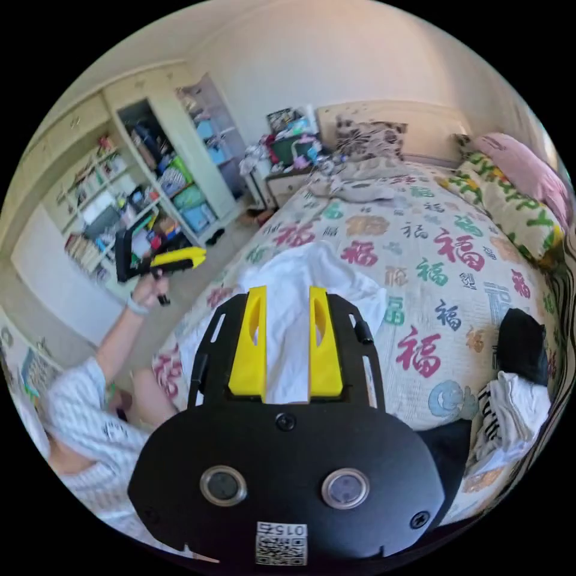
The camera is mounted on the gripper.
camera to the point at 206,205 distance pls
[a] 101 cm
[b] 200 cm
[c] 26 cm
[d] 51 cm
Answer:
b
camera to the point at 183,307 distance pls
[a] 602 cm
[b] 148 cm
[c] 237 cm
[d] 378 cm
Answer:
b
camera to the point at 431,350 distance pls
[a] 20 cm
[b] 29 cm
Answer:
b
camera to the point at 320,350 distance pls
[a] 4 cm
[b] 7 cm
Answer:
b
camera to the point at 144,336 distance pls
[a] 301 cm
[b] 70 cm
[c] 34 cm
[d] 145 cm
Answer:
d
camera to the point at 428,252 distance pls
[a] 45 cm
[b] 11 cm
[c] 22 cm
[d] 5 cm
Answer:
a
